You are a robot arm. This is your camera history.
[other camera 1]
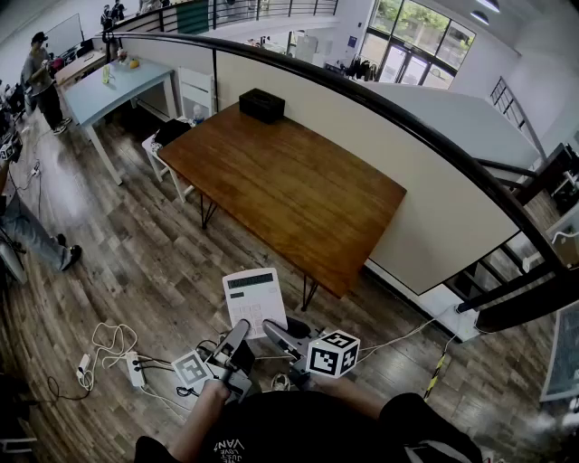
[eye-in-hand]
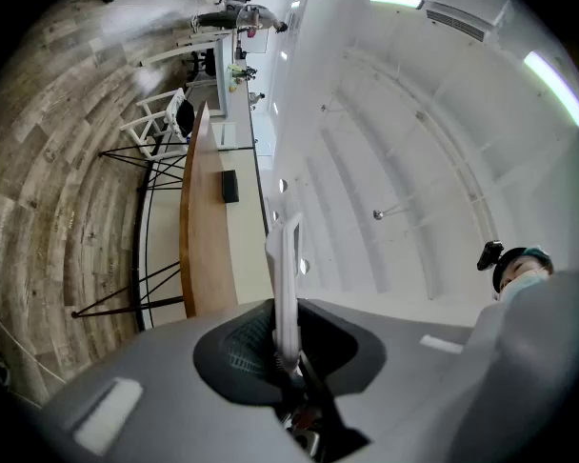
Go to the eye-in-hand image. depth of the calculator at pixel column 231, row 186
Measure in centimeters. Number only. 91
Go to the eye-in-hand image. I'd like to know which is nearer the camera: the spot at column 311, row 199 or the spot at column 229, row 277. spot at column 229, row 277
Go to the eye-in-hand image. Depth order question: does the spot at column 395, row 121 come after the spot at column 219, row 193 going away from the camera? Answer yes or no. Yes
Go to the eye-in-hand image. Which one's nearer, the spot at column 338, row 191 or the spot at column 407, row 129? spot at column 407, row 129
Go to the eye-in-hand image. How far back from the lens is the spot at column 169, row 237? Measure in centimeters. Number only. 86
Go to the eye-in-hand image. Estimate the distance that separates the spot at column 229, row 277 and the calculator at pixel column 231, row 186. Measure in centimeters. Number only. 58
